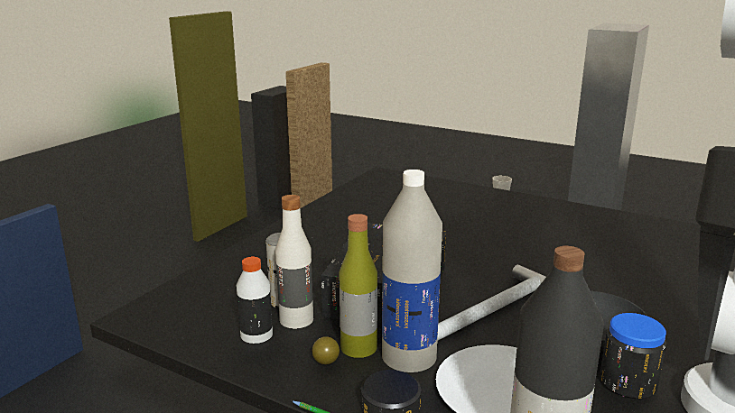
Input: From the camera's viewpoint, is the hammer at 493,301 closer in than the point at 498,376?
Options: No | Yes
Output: No
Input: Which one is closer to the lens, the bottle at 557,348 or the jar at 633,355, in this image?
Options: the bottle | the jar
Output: the bottle
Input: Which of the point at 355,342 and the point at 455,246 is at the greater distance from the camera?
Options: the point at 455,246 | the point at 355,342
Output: the point at 455,246
